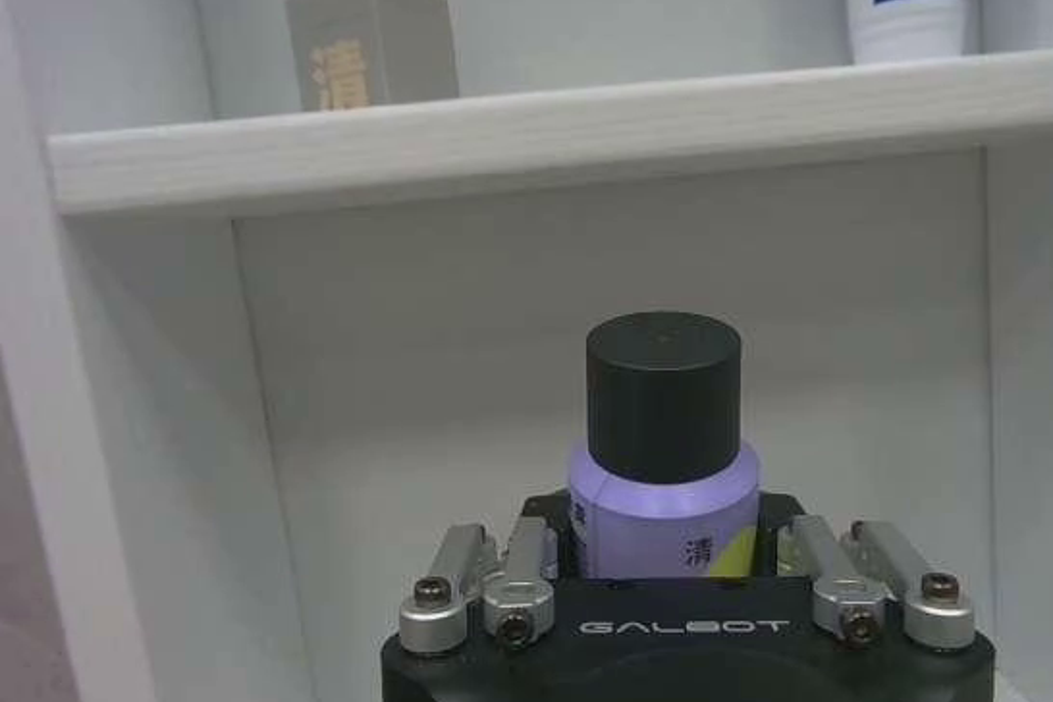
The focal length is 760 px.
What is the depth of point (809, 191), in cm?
27.4
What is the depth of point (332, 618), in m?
0.277
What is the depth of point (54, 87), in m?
0.169
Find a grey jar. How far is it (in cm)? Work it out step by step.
Position in the image: (369, 43)
Edge pixels: (291, 44), (452, 26)
Size in the image = sqrt((452 - 291)^2 + (44 - 26)^2) = 162 px
True size: about 4.5 cm
Depth = focal length * true size / size in the image = 760 * 4.5 / 162 = 21.1 cm
